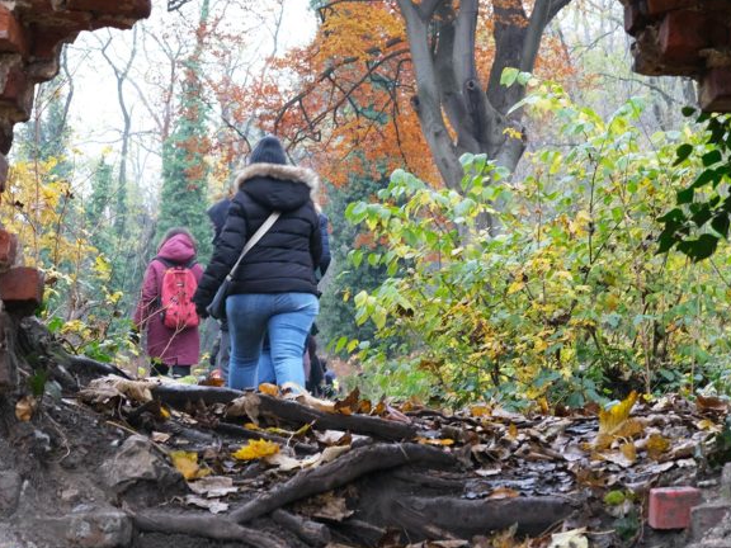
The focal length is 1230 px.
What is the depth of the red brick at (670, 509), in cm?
385.4
